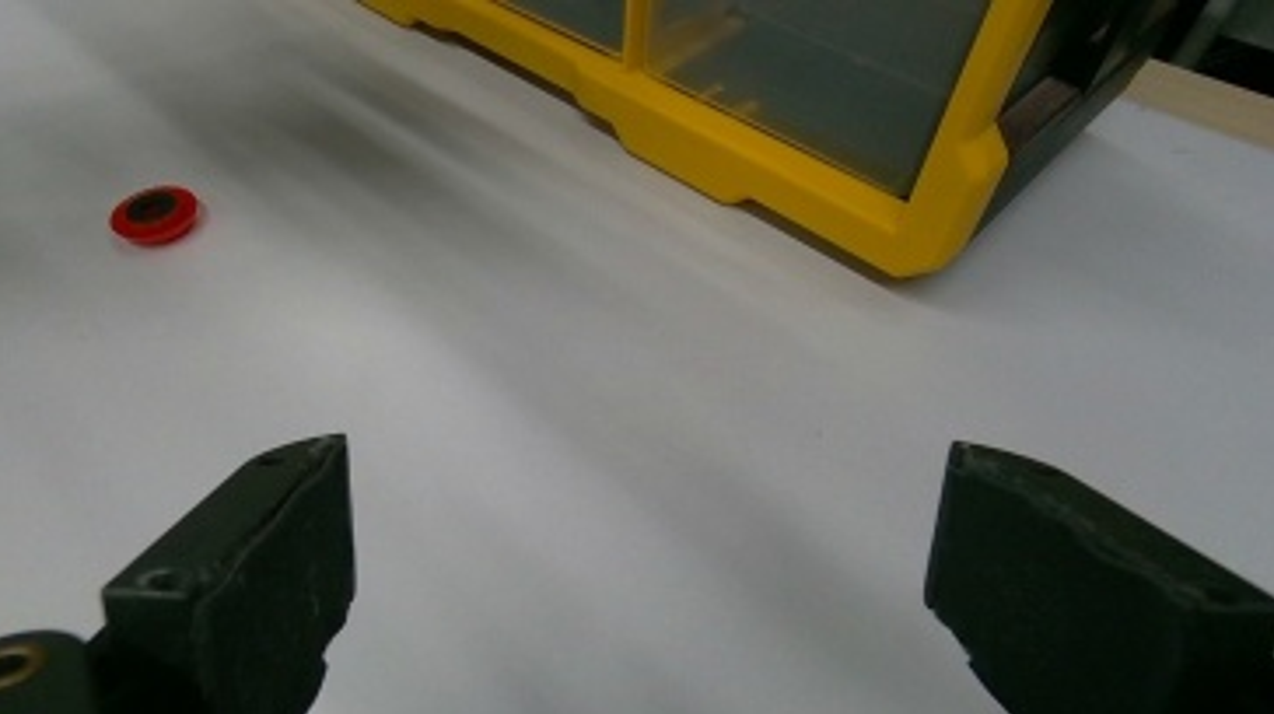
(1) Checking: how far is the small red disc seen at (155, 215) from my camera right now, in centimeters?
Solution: about 26.8 centimeters
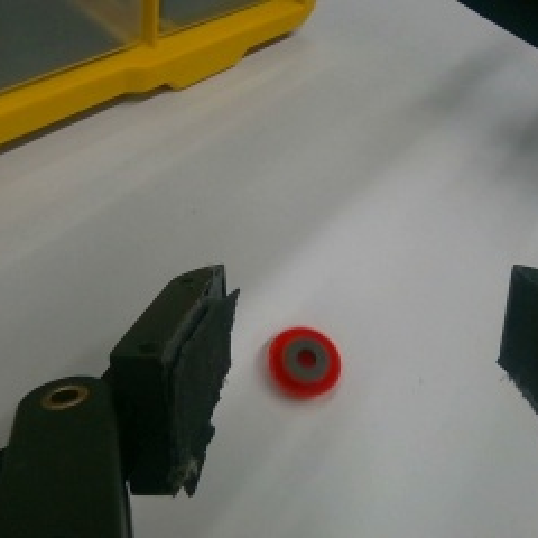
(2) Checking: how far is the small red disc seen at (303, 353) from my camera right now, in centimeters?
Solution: about 19.4 centimeters
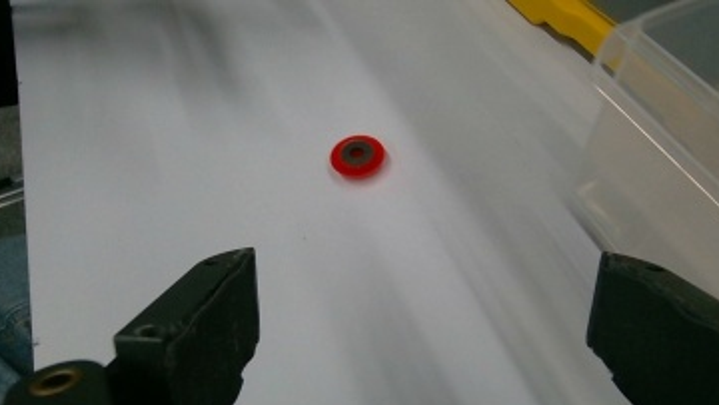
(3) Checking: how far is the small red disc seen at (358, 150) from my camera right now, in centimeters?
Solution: about 23.9 centimeters
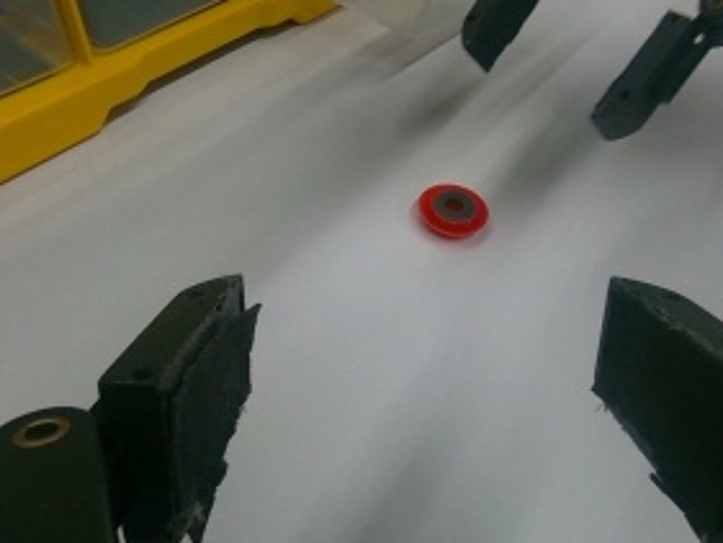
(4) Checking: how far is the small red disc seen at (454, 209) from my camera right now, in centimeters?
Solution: about 23.3 centimeters
